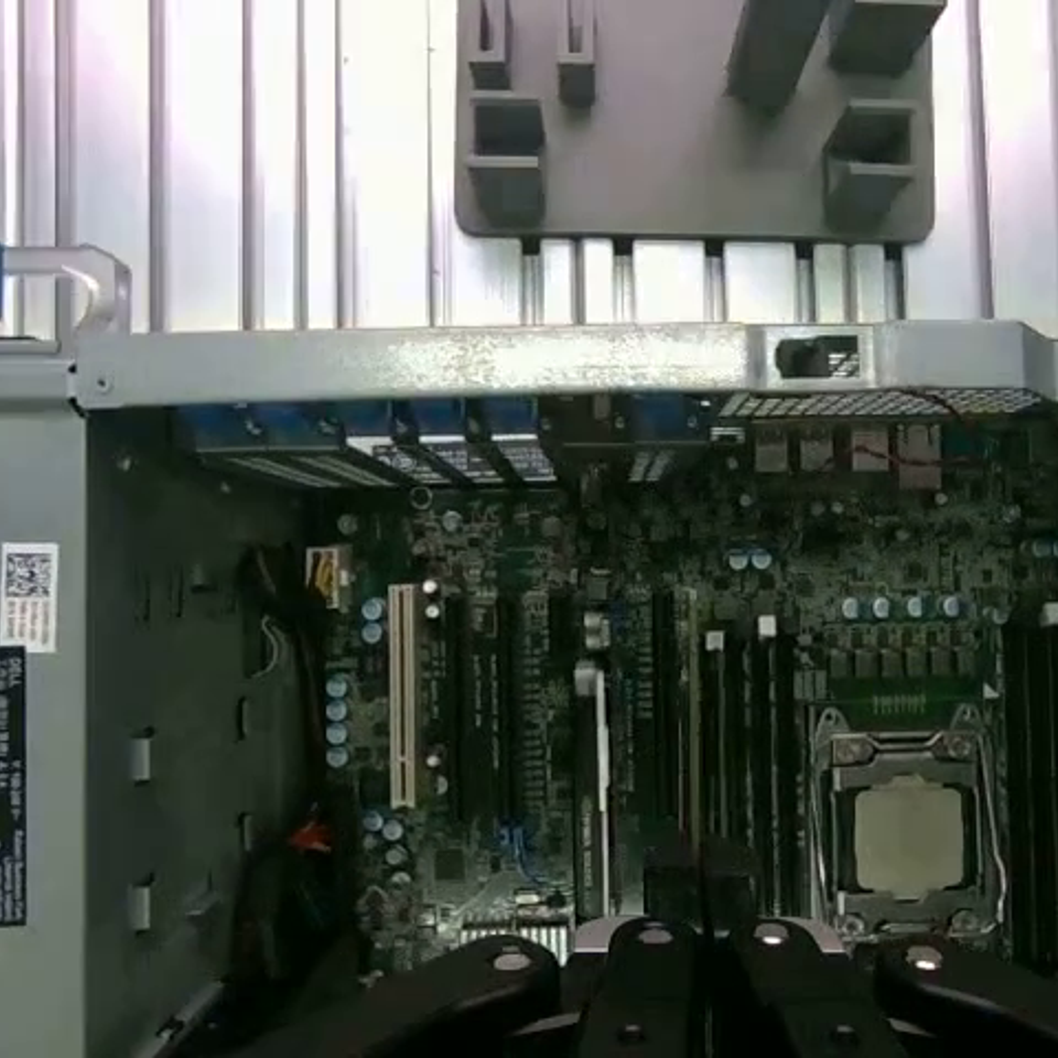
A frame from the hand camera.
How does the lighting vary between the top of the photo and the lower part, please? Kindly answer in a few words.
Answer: Bright at the top, darker below
How far away does the chip at (909,838) sit from the point where this was shot? In meters, please.
Answer: ~0.345 metres
Quick check: width of the chip at (909,838)? In meters, please.
Answer: ~0.044 metres
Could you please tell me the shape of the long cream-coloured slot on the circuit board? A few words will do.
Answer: A long, narrow rectangle
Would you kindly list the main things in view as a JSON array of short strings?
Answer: ["open computer case", "motherboard", "processor in its socket", "expansion slots", "memory slots", "capacitors", "cables", "label with a square code", "grey plate with holders", "ridged metal surface", "black gripper"]
